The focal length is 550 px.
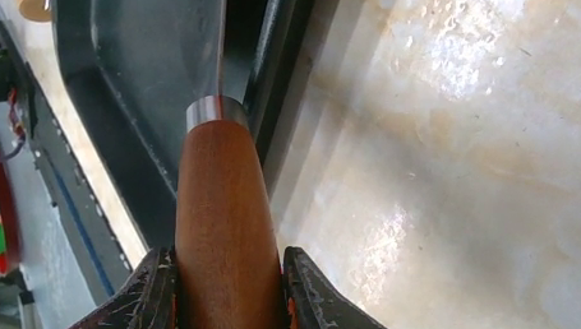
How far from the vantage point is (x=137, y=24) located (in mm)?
311

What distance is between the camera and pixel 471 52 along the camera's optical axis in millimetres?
135

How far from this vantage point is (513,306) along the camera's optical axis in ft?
0.451

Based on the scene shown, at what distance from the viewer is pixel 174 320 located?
0.106m

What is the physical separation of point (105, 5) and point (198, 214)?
0.864ft

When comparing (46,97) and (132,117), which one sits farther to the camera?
(46,97)

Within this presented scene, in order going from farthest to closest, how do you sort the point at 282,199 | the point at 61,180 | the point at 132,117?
the point at 61,180
the point at 132,117
the point at 282,199

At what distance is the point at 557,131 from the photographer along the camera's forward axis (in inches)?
4.77

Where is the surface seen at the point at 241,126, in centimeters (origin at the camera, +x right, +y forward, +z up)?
(-1.4, 15.9, 1.1)

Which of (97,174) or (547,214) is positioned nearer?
(547,214)

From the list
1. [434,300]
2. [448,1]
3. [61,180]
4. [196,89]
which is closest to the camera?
[448,1]

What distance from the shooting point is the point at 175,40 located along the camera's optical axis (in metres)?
0.271

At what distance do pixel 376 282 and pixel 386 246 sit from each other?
0.015 meters

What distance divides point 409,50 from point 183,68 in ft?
0.478

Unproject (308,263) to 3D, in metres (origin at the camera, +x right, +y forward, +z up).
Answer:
(0.004, 0.130, -0.023)

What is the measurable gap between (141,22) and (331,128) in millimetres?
169

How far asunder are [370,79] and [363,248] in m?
0.054

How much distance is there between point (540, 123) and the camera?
124 millimetres

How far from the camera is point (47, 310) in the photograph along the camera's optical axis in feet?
2.737

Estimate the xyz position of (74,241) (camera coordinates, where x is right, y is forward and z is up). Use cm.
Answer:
(-22.2, 54.9, -7.9)

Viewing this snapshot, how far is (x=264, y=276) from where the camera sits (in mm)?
125

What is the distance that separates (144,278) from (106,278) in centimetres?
39.5

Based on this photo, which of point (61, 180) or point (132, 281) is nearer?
point (132, 281)
